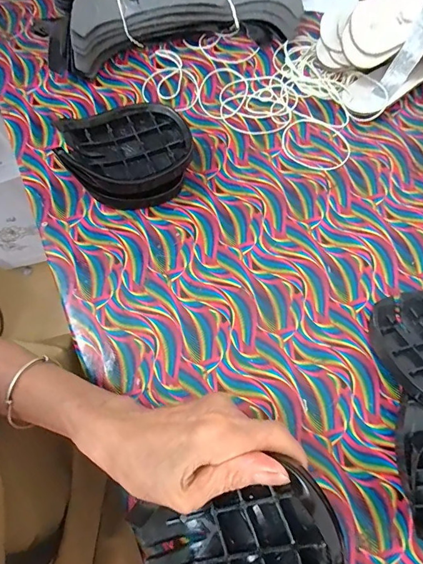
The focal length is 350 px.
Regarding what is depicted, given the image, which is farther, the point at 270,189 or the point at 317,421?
the point at 270,189

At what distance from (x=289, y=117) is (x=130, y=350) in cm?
33.9

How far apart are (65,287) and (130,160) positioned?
0.150 m

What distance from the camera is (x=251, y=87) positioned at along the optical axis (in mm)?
464

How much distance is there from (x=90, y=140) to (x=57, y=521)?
15.03 inches

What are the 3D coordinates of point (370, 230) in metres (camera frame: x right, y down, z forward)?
(0.173, -0.056, 0.396)

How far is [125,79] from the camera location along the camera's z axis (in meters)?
0.468

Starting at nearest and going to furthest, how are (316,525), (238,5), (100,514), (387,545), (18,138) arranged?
(316,525)
(387,545)
(100,514)
(18,138)
(238,5)

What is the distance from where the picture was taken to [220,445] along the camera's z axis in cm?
20.0

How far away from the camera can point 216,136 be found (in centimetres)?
43.5

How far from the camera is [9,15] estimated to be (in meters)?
0.500

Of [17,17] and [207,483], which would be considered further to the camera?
[17,17]

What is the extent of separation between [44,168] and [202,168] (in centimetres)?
18.6

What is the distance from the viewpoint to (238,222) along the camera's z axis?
0.395 meters

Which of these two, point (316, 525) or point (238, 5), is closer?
point (316, 525)

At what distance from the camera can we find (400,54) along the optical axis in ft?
1.418

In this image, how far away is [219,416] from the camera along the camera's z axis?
0.691 ft

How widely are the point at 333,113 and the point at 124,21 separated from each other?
0.935 feet

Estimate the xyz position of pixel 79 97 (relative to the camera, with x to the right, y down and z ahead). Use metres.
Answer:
(-0.170, -0.237, 0.454)

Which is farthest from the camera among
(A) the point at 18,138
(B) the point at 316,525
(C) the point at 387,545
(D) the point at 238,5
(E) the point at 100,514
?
(D) the point at 238,5

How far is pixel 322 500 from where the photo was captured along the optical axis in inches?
7.93

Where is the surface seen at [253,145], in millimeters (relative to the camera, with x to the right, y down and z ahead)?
(50, -163, 430)

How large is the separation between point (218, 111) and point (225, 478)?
0.409 metres
